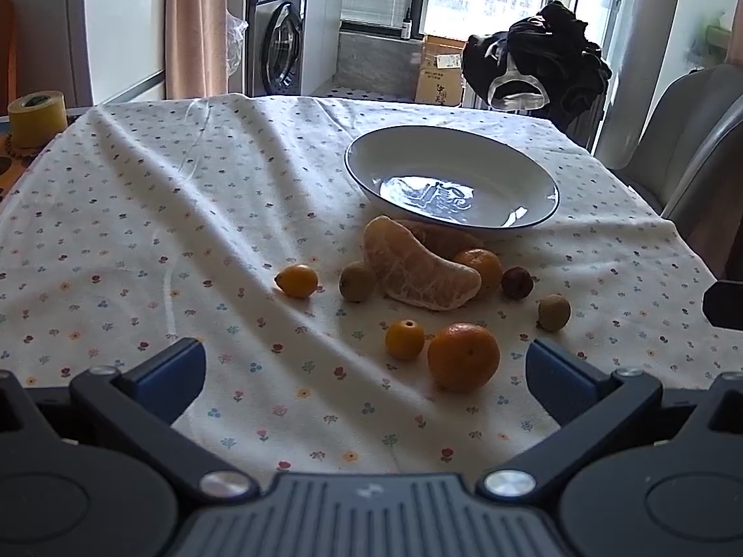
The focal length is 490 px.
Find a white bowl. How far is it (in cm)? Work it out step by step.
Pixel: (444, 175)
Edges: (345, 160), (558, 194)
Apparent size = √((558 - 345)² + (194 - 160)²) = 216 px
True size ≈ 20.9 cm
Distance from the camera = focal length · true size / apparent size = 490 · 20.9 / 216 = 47.4 cm
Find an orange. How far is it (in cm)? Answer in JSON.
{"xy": [462, 352], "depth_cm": 27.7}
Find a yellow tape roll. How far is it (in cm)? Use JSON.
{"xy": [37, 116], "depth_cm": 49.1}
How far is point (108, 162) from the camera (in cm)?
47.5
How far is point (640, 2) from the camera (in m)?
1.181
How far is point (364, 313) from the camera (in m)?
0.340
